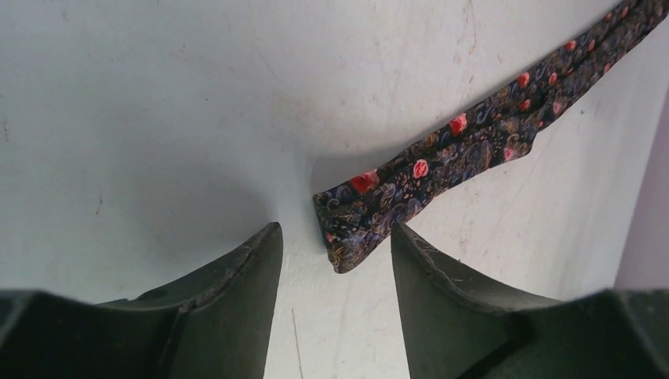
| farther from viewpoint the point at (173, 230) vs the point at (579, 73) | The point at (579, 73). |
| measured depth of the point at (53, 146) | 10 cm. |
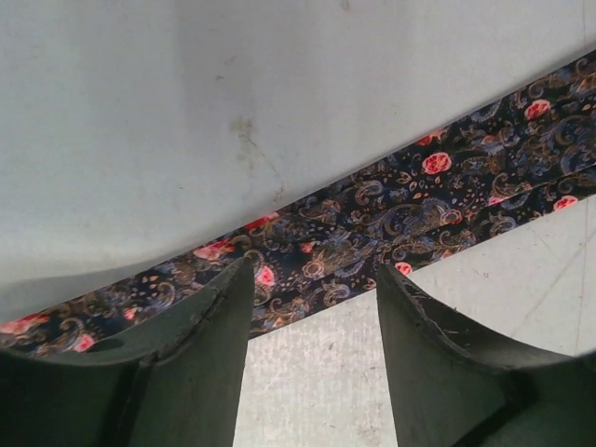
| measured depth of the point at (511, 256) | 20 cm. |
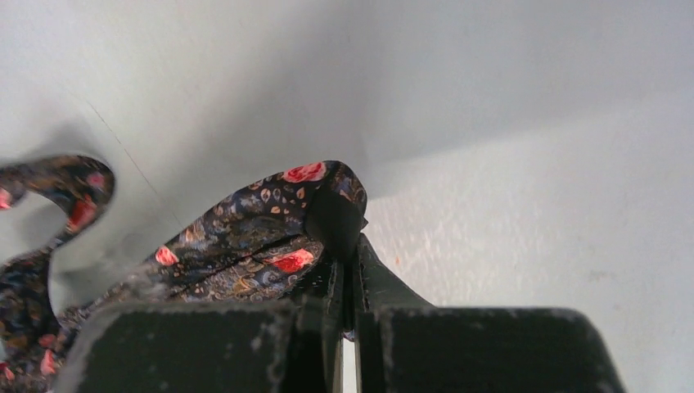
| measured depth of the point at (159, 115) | 19 cm. |
